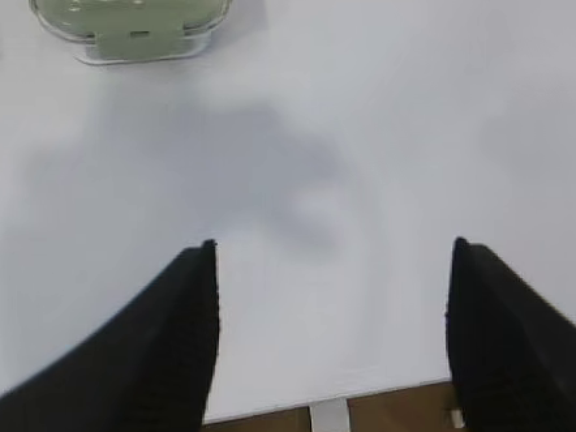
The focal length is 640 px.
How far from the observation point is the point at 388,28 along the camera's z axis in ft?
1.42

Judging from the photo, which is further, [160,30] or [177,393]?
[160,30]

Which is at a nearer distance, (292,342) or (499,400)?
(499,400)

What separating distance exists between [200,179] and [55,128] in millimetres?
85

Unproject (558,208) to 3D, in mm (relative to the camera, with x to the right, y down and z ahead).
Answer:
(173, -5, 400)

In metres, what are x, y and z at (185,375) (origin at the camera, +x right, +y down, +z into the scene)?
(-0.015, 0.024, 0.102)

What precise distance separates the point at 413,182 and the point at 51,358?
21.9 centimetres

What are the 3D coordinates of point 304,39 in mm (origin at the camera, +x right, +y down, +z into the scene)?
(11, -117, 419)

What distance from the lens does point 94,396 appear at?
0.08 metres

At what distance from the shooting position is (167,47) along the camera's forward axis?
0.37 meters

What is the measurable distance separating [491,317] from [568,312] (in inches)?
12.33

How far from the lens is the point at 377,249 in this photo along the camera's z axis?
37.2cm

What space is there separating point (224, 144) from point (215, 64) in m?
0.06

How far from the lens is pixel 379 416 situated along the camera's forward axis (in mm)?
1097

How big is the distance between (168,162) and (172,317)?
0.944 ft

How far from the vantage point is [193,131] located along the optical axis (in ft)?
1.26

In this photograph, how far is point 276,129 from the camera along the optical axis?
0.39 m

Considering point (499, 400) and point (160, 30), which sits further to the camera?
point (160, 30)

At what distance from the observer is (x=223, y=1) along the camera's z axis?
355 millimetres

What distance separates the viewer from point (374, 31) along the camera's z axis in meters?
0.43

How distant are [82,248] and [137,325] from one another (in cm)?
27.1
